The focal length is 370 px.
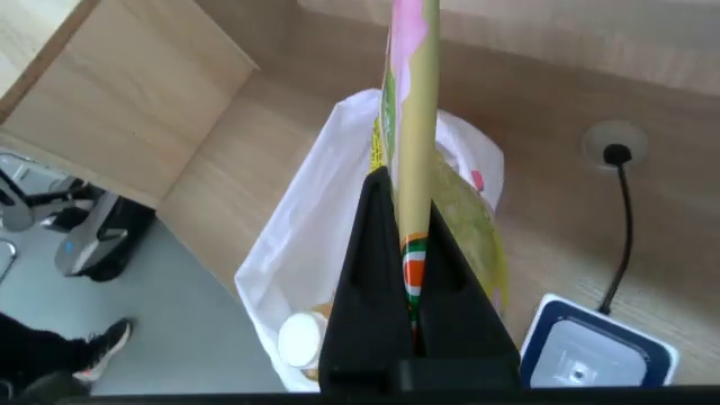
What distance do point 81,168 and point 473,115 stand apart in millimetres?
582

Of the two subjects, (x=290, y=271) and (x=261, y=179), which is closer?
(x=290, y=271)

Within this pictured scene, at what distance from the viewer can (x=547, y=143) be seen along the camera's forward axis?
0.42 metres

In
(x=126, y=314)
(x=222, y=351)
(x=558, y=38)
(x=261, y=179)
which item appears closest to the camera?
(x=558, y=38)

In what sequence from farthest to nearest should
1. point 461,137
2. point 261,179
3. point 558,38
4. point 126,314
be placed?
1. point 126,314
2. point 261,179
3. point 558,38
4. point 461,137

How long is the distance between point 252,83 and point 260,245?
40.3cm

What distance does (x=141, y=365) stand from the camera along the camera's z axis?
4.796 feet

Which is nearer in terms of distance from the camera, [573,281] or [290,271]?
[573,281]

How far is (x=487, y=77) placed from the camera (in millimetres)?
484

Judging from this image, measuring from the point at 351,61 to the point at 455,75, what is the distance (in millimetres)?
184

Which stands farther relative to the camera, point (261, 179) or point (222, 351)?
point (222, 351)

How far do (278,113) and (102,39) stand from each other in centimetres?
26.1

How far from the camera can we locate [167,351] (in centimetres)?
143.2

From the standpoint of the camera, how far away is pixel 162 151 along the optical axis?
634mm

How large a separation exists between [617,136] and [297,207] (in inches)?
13.84

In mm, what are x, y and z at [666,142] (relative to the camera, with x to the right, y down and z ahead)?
(311, -58, 369)

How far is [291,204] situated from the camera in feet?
1.31

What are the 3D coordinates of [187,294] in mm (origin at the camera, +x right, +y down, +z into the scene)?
(-705, 389, 1505)

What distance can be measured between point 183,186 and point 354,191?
37.5 cm

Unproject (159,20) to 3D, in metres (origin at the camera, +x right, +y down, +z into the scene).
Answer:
(-0.299, -0.268, 0.547)

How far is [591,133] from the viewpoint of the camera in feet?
1.32

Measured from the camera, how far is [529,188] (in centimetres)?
40.7

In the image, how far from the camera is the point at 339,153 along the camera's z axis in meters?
0.41
